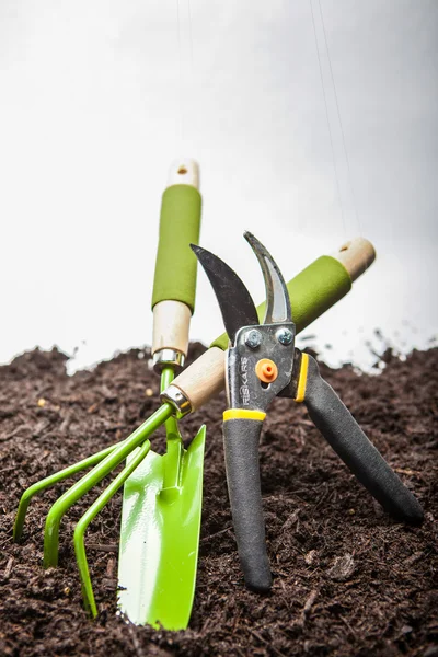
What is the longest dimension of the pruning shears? It comes to about 7.6in.
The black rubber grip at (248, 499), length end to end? close to 3.4in
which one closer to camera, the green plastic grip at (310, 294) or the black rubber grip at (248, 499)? The black rubber grip is in front.
